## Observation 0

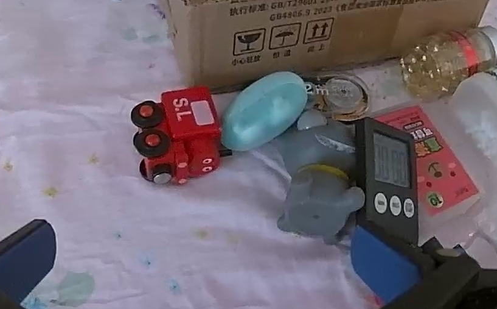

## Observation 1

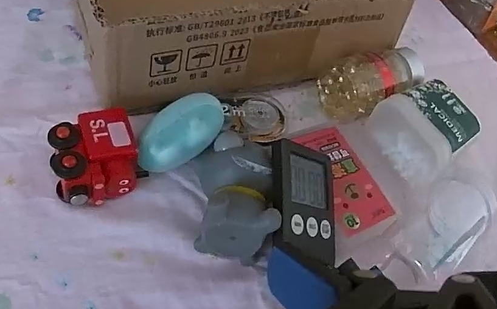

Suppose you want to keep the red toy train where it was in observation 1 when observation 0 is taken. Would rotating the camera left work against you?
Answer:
yes
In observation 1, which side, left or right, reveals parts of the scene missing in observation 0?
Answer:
right
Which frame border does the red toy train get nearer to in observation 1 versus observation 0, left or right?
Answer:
left
